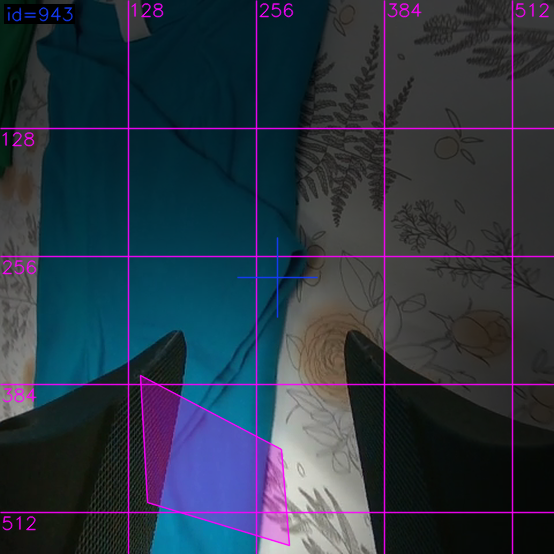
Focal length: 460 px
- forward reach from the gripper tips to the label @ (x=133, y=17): 0.21 m
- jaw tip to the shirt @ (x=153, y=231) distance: 0.13 m
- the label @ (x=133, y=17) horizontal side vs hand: left
